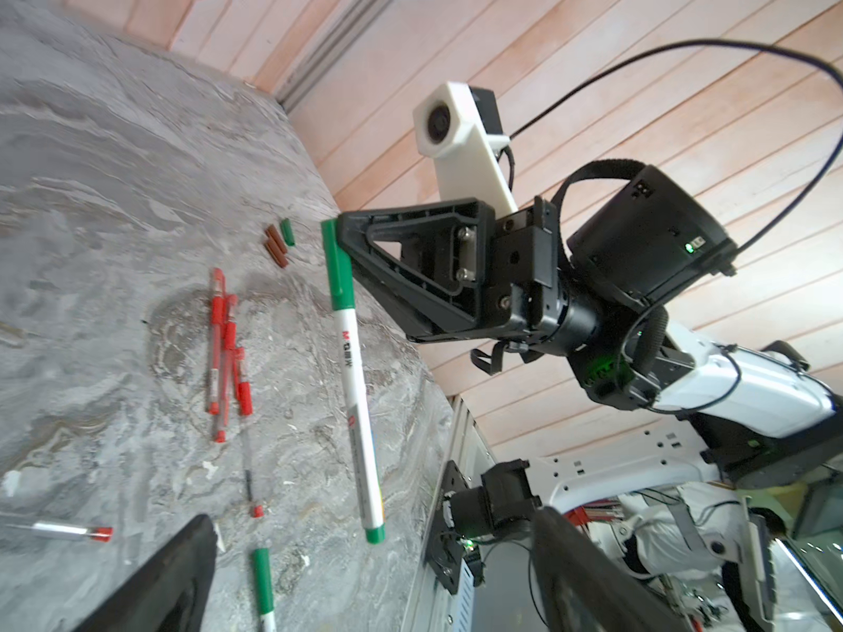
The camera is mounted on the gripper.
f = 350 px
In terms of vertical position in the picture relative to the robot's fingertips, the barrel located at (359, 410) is further up.
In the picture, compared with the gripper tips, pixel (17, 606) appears lower.
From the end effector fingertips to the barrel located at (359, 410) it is 67 millimeters.
